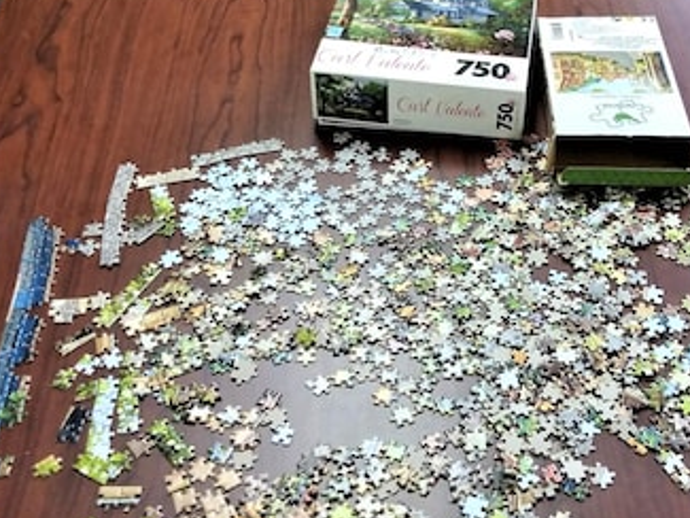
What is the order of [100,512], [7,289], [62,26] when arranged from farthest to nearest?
[62,26], [7,289], [100,512]

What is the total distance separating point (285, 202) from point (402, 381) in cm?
28

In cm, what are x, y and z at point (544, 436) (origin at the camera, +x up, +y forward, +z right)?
(-17, 92, 19)

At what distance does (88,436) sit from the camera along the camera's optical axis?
0.96 metres

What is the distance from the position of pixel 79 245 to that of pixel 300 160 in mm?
267

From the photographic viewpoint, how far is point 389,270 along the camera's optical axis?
1064 millimetres

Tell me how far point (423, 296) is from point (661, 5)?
0.64 metres

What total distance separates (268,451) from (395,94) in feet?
1.50

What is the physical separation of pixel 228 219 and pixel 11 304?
24 cm

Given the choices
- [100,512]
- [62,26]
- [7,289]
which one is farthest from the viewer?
[62,26]

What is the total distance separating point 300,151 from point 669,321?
18.9 inches

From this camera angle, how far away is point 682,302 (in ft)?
3.30

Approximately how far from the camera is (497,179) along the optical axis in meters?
1.15

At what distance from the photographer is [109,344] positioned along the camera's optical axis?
1023mm

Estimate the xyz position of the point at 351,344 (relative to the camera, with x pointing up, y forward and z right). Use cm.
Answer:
(-9, 100, 1)

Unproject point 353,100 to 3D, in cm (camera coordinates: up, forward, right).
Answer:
(19, 118, 1)

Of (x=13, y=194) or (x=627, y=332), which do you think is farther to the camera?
(x=13, y=194)

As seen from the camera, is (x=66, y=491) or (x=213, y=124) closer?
(x=66, y=491)

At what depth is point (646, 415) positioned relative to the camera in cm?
93

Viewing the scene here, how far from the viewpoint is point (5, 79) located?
1323mm

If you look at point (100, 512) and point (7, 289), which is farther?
point (7, 289)

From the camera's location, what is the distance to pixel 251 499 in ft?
2.97

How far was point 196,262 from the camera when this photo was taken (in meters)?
1.09
